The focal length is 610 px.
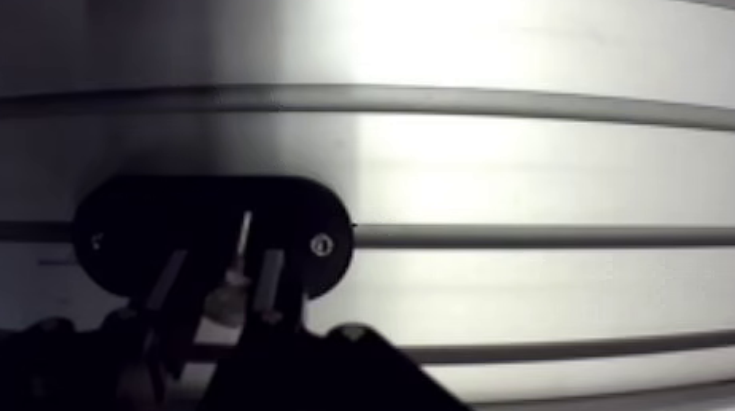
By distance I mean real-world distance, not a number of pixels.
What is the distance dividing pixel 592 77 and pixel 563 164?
3.4cm

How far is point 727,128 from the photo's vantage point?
0.22m

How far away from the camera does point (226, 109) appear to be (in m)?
0.21

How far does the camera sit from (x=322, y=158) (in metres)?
0.21

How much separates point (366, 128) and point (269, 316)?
97 mm

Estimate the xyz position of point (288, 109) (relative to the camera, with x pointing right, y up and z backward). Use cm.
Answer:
(-2.8, 3.4, -21.2)

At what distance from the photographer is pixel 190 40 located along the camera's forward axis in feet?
0.66

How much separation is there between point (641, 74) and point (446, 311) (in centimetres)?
11.8

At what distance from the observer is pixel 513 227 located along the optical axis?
9.05 inches

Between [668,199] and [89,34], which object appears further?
[668,199]

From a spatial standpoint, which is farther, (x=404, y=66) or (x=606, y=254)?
(x=606, y=254)

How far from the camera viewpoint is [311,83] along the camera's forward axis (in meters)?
0.21

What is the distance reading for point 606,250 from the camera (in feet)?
0.75

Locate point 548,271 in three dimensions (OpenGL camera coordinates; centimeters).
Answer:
(7.1, -2.5, -23.0)

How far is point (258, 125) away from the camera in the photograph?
0.21 metres

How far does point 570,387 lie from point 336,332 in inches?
6.24

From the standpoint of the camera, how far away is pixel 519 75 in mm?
208

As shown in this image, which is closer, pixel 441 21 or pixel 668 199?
pixel 441 21

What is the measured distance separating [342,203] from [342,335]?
87mm

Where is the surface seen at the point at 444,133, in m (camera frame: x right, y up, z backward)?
(0.027, 0.025, -0.213)

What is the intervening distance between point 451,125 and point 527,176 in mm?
35
